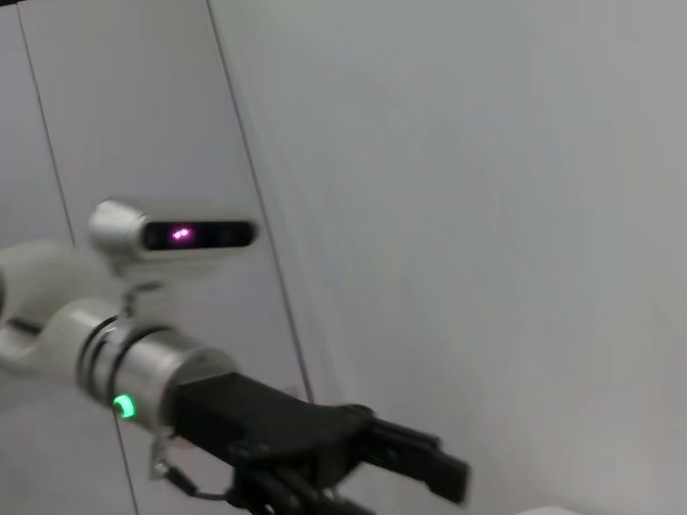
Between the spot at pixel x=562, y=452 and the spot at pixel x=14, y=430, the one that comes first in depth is the spot at pixel x=562, y=452.
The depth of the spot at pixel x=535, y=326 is 687 mm.
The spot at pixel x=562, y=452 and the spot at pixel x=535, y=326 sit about 127 mm from each other.
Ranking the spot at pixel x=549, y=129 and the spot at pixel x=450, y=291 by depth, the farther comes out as the spot at pixel x=450, y=291.
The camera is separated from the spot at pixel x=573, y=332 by 644 mm.
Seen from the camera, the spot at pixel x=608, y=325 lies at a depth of 606 mm.
